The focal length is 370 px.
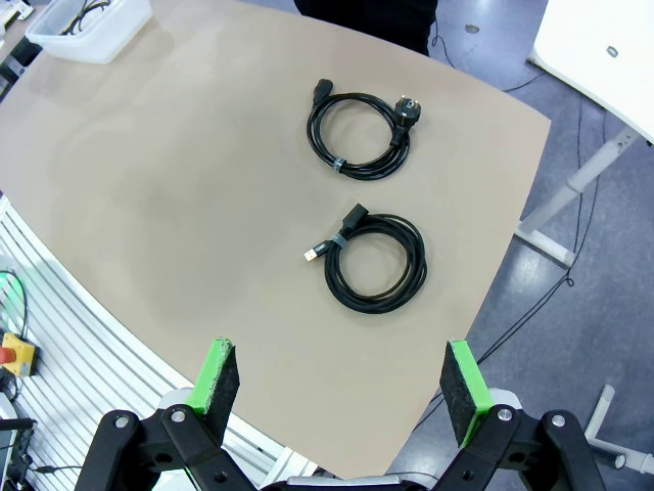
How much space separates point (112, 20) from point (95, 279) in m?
0.515

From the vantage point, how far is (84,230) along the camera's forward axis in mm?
510

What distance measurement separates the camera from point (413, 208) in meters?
0.471

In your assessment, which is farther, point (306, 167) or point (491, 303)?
point (491, 303)

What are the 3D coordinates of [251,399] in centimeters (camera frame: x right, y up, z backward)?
(-9.5, -17.8, -42.4)

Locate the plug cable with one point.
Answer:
[358,132]

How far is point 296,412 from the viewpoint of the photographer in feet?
1.364

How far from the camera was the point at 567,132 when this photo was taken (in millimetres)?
1446

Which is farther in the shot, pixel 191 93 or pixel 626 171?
pixel 626 171

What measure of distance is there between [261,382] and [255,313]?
0.281ft

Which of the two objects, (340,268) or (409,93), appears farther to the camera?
(409,93)

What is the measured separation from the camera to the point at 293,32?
1.891 feet

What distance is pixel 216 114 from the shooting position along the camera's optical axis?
21.26 inches

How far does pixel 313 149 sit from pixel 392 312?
9.73 inches

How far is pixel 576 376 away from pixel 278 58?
1.457 m

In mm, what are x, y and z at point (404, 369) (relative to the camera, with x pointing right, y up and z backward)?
(89, -137, -419)

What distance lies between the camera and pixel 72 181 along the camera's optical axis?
54.0 centimetres

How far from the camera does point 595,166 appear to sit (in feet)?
2.556
